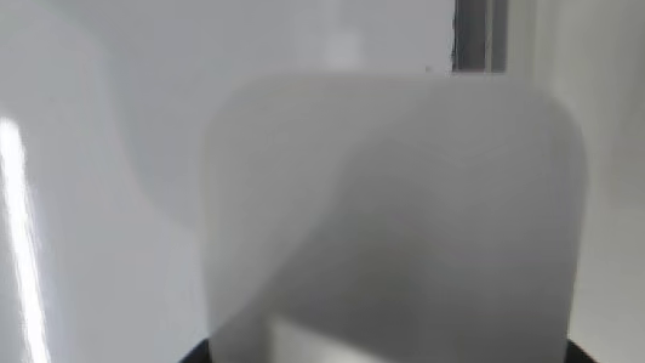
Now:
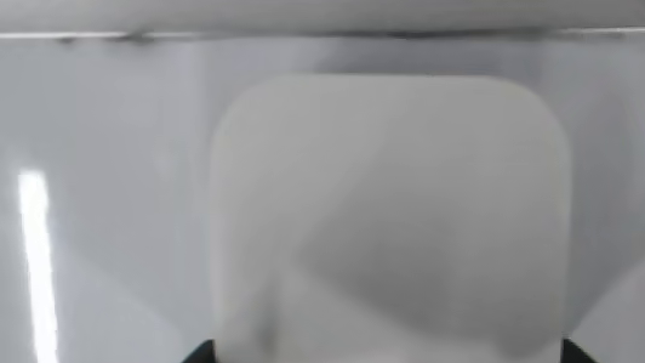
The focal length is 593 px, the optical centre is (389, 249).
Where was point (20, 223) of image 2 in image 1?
out of view
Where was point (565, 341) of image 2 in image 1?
on the gripper
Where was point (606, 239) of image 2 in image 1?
out of view
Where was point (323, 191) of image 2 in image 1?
out of view
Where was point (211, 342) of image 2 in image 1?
on the gripper
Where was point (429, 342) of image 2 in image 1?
out of view
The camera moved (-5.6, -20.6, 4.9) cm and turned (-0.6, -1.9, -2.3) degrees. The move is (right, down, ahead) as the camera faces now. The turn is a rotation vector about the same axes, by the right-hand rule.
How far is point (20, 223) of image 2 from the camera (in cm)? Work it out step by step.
Same point in image 1: out of view, so can't triangulate
Estimated depth ≈ 12.4 cm
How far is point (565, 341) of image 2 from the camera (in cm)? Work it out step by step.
Same point in image 1: it moves with the camera, so can't triangulate
Estimated depth ≈ 11.2 cm
